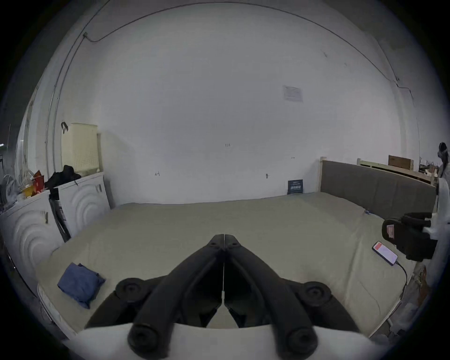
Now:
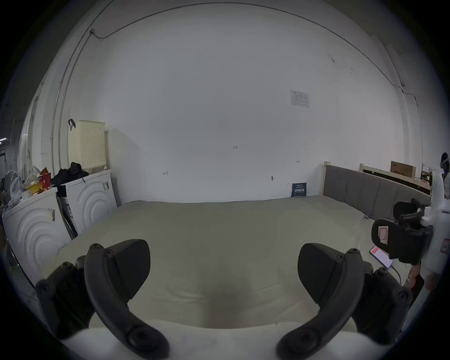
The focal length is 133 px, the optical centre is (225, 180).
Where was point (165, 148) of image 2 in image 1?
[157, 149]
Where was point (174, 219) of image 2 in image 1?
[166, 220]
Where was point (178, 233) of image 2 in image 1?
[169, 234]
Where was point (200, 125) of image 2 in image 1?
[191, 124]
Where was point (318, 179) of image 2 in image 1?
[314, 176]
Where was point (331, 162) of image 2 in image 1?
[328, 157]
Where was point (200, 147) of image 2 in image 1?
[192, 146]
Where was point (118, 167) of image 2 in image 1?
[111, 170]
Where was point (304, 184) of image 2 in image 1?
[301, 181]
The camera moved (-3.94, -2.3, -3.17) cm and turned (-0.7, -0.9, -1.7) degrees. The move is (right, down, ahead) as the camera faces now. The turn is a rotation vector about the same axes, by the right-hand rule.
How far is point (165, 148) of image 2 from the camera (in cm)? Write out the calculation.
In image 1: (157, 149)
Lens distortion: too large to triangulate
Estimated depth ≈ 108.5 cm
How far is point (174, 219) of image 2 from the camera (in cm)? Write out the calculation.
In image 1: (166, 220)
Lens distortion: too large to triangulate
Estimated depth ≈ 81.7 cm
